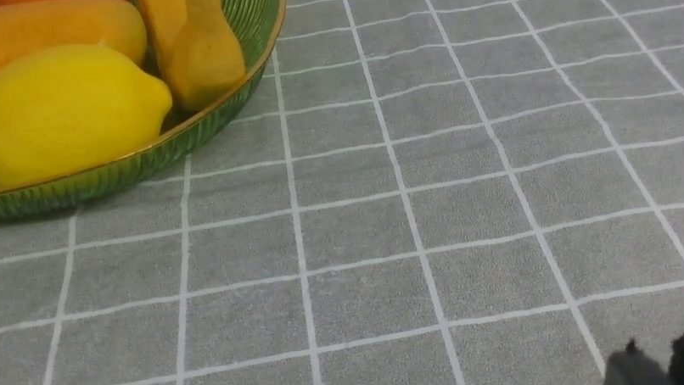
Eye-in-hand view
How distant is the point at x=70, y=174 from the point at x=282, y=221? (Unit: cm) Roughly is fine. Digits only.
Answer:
9
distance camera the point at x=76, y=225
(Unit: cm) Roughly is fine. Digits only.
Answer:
34
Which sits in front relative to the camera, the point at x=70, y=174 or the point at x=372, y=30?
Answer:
point at x=70, y=174
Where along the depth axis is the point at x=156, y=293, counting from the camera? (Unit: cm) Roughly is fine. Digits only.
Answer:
30
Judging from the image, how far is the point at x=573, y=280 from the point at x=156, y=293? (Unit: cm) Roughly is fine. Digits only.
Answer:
16
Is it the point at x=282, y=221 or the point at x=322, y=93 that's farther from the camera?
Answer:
point at x=322, y=93
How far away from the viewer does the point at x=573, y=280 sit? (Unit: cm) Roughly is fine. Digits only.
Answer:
28
